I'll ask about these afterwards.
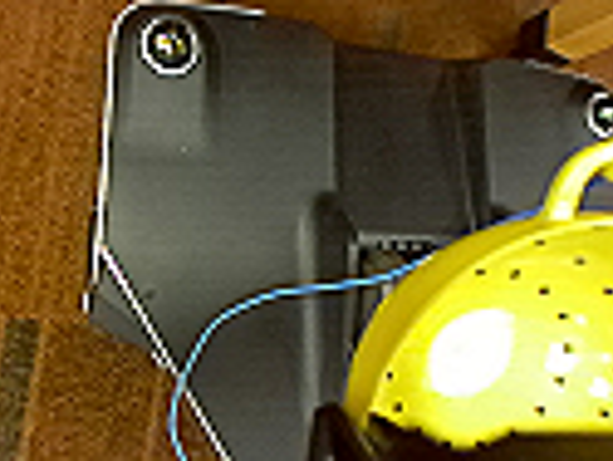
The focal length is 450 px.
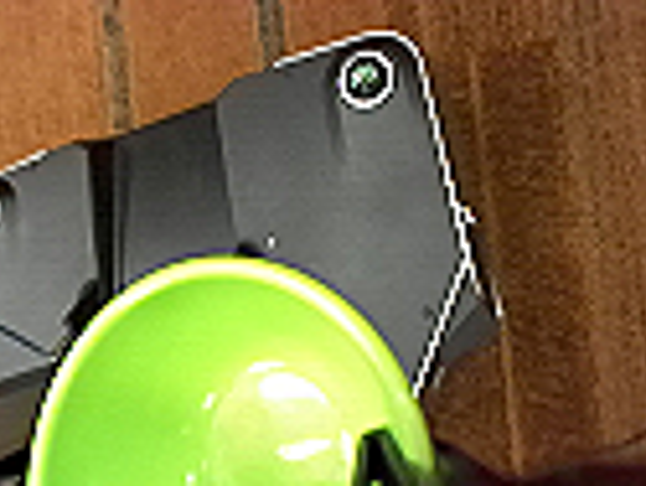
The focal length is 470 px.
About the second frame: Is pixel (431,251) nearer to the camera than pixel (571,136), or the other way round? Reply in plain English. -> Pixel (431,251), I think.
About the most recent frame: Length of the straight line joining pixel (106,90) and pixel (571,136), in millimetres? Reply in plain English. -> Roughly 818 mm in a straight line.
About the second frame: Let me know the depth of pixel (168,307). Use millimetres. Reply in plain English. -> 185 mm or so.
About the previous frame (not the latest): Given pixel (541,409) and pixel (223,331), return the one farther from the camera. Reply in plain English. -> The farther one is pixel (223,331).
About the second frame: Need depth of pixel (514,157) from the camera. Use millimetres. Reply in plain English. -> Somewhere near 667 mm.
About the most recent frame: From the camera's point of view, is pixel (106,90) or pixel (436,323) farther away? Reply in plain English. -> Pixel (106,90) is farther.
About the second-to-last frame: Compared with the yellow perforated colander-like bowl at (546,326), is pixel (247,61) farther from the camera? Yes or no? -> yes
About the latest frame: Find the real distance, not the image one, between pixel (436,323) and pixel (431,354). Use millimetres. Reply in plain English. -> I get 27 mm.
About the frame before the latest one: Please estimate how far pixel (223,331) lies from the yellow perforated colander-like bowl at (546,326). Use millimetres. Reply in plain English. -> Approximately 326 mm.
